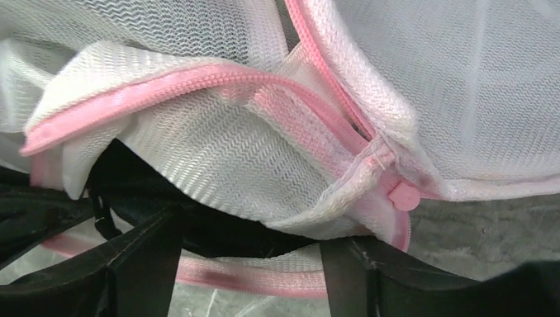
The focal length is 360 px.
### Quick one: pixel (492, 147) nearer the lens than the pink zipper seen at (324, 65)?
Nope

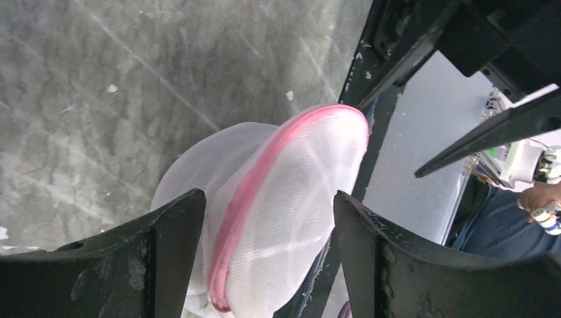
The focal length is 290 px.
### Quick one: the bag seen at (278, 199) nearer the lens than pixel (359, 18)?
Yep

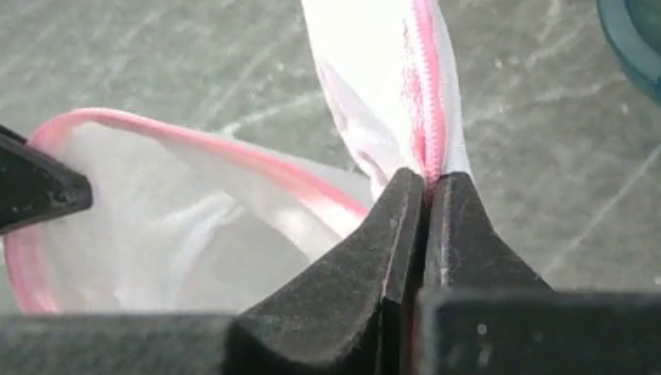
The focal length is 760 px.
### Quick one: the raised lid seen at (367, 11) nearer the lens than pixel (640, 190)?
Yep

